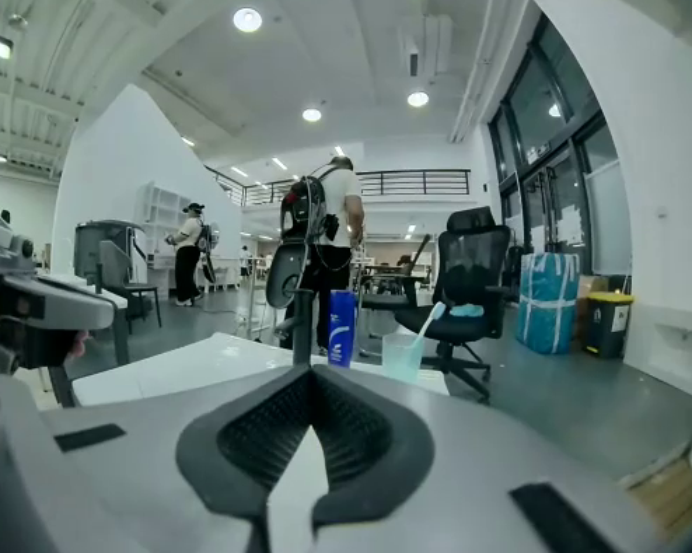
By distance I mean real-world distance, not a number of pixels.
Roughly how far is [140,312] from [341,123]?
6.666m

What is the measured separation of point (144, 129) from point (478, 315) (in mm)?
4687

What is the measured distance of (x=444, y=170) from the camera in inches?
209.70

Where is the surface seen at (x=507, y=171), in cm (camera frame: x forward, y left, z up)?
(392.0, -370.5, 224.8)

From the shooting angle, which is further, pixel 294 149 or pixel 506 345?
pixel 294 149

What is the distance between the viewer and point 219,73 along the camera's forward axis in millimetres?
3329

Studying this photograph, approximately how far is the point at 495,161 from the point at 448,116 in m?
1.920

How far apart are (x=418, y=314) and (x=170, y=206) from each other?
13.007 ft

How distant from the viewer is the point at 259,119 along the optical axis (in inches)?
207.09

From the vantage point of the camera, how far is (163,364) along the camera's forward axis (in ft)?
1.128

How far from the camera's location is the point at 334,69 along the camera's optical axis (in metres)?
3.713

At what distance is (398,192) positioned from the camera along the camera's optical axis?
5.752 m

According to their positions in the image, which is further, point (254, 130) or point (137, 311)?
point (254, 130)

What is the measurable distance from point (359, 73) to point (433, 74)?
1.763 meters

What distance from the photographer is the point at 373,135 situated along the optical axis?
217.23 inches

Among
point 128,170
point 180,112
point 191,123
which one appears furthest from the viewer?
point 191,123

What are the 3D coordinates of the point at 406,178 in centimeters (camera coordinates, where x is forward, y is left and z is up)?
(565.2, -179.6, 276.0)

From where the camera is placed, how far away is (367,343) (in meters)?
1.886

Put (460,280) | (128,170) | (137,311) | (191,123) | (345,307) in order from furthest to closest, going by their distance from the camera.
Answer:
(191,123), (128,170), (137,311), (460,280), (345,307)

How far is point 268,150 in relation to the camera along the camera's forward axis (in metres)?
6.205

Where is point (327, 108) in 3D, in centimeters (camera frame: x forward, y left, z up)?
(504.8, 41.9, 484.2)

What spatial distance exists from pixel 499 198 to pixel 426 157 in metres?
2.368

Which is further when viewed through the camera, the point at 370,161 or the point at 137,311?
the point at 370,161
